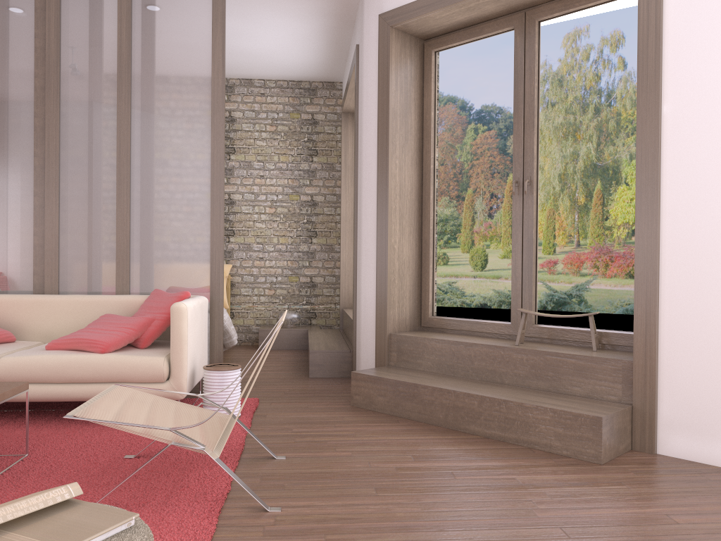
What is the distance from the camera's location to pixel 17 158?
4.74 meters

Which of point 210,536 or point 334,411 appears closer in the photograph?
point 210,536

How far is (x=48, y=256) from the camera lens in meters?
4.72

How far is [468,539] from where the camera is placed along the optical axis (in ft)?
7.40

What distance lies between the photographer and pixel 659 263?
3314 millimetres

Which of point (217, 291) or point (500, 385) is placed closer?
point (500, 385)

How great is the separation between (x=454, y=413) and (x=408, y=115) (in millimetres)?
2301

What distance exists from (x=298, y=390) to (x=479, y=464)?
2.09 meters

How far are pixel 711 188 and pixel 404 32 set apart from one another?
2.56 metres

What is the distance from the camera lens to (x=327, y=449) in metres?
3.35

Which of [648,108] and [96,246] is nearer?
[648,108]

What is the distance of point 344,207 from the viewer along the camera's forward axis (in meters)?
7.27

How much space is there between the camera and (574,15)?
404cm

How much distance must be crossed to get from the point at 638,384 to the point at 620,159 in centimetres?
138

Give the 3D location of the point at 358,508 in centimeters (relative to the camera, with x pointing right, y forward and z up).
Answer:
(-1, 254, -97)

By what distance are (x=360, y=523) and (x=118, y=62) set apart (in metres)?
3.89

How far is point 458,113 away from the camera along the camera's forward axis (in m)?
4.68

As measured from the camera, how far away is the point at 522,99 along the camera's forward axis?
14.0 ft

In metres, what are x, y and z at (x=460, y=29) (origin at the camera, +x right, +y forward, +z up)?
(0.75, 4.67, 1.80)

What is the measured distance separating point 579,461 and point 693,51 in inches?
85.8

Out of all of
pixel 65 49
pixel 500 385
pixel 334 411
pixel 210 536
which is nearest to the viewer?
pixel 210 536

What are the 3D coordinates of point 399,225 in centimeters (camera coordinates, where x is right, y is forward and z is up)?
(30, 473, 34)

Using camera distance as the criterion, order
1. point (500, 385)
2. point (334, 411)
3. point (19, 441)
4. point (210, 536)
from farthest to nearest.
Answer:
point (334, 411)
point (500, 385)
point (19, 441)
point (210, 536)
